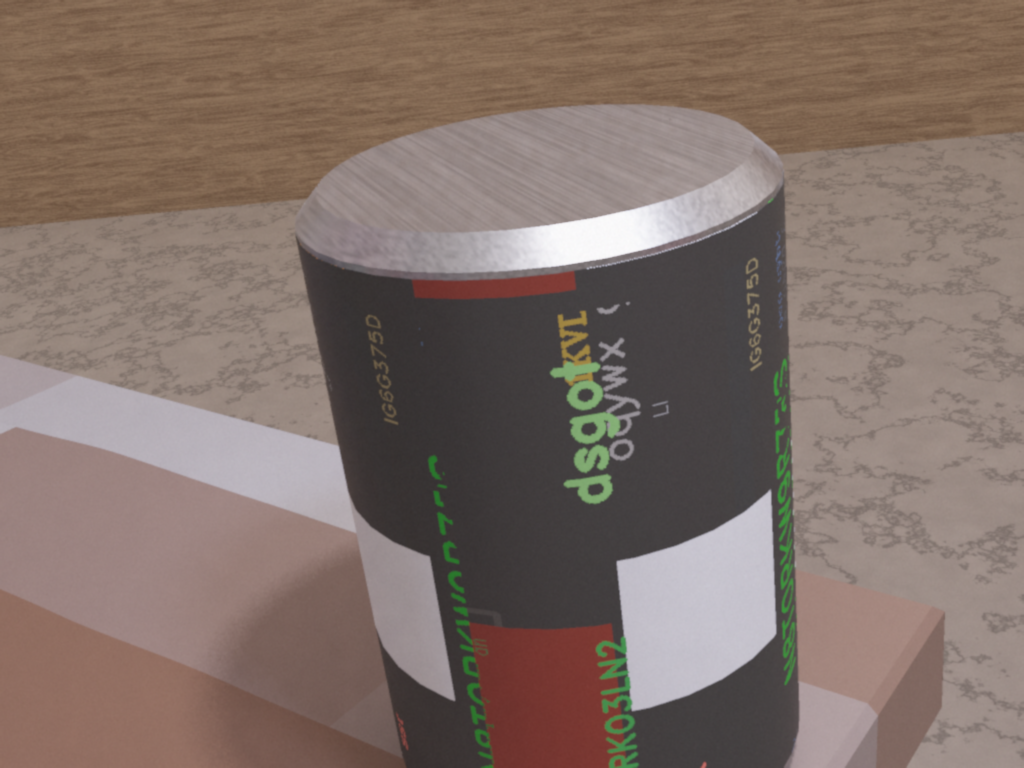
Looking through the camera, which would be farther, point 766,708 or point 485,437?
point 766,708

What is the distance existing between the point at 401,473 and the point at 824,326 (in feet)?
7.435

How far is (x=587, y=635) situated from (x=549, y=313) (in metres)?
0.051

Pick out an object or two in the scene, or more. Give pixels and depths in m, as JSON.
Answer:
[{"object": "can", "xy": [568, 434], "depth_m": 0.166}]

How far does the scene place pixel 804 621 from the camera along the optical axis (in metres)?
0.255

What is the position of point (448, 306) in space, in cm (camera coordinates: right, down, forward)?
(-0.8, -1.0, 16.0)

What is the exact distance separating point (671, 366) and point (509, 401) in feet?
0.073

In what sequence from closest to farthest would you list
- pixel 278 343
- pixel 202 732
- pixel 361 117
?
pixel 202 732 → pixel 278 343 → pixel 361 117

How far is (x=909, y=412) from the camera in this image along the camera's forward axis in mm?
2012

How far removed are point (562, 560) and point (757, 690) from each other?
0.152ft

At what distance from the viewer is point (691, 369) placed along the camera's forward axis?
16.7 centimetres

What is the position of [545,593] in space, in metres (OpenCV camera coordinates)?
(0.005, 0.030, 0.177)

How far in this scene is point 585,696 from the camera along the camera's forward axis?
18.4cm

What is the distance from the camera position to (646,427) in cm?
16.7

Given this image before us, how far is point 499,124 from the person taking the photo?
21.0 cm

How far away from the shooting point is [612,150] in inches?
7.34

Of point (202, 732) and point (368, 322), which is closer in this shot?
point (368, 322)

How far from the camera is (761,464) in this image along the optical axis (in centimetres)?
18.3
